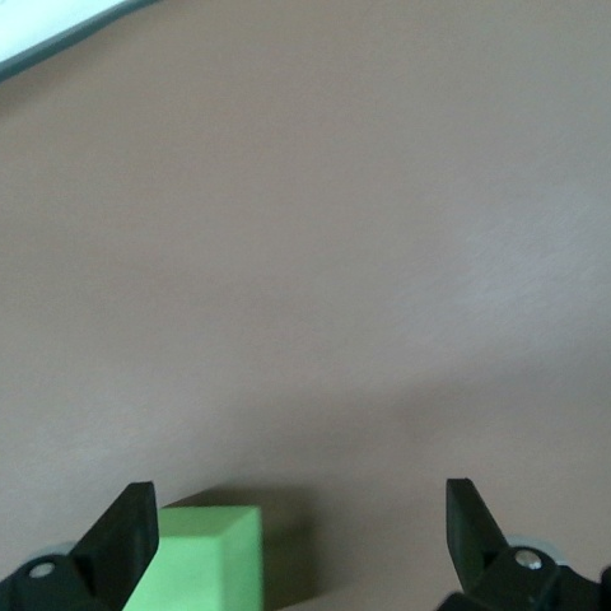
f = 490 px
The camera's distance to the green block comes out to 22.1 cm.
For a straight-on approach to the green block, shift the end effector 4.7 cm to the left and 6.3 cm down.
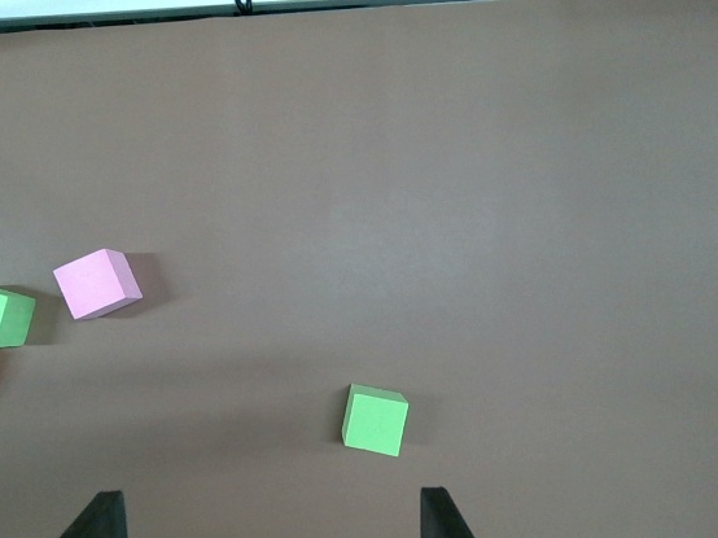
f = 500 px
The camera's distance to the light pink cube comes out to 54.2 cm.
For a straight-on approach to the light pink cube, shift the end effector 21.2 cm to the left and 4.6 cm up.
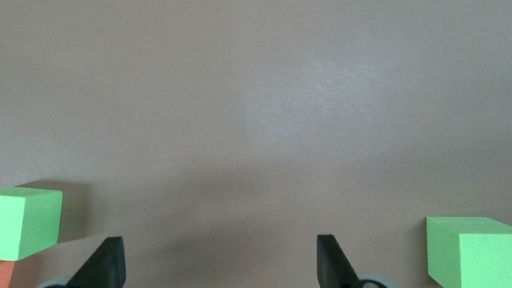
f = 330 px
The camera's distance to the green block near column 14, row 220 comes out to 30.5 cm.
